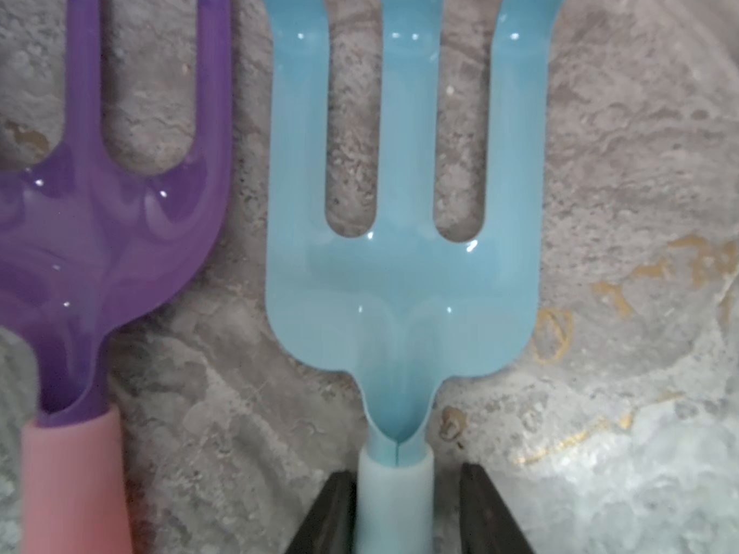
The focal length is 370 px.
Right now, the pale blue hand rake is 4 cm from the gripper tips.
